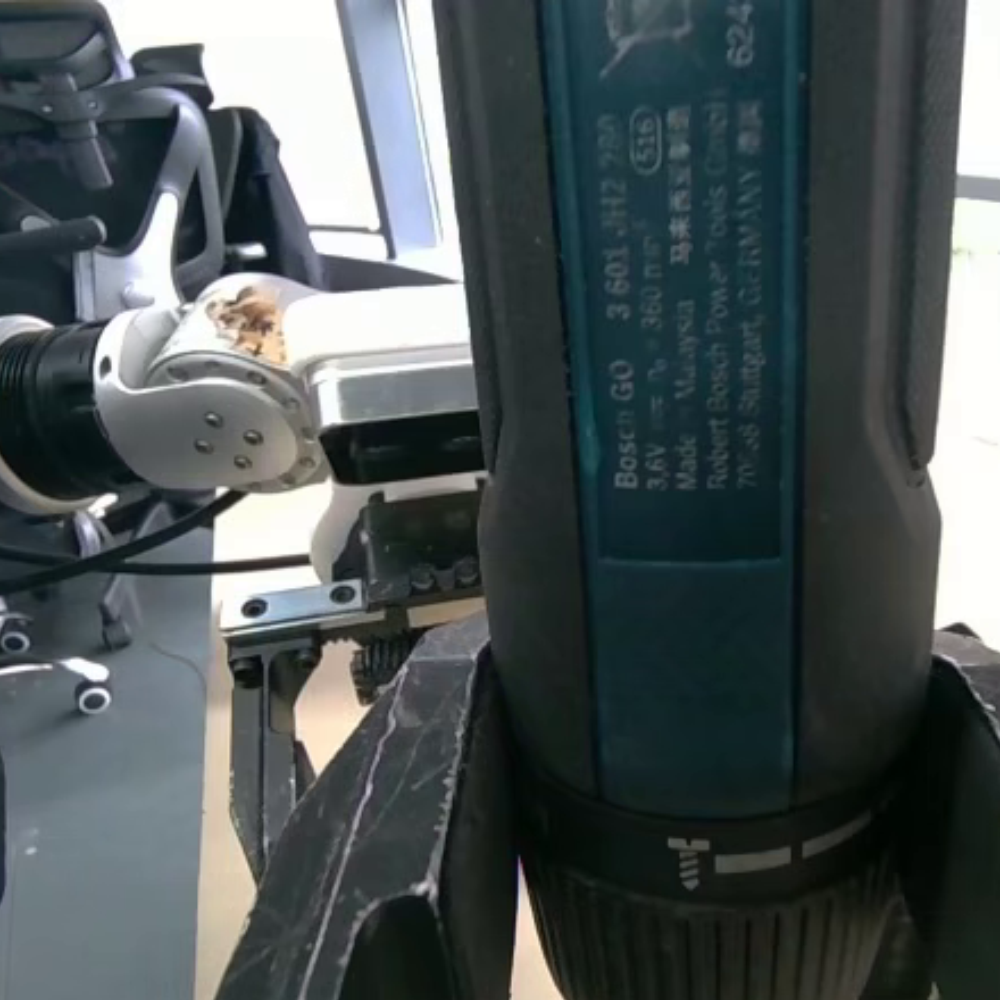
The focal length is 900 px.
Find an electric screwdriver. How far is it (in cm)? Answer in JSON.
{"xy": [703, 182], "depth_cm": 5.6}
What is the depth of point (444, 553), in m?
0.191
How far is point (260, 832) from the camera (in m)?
0.151
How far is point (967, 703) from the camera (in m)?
0.071
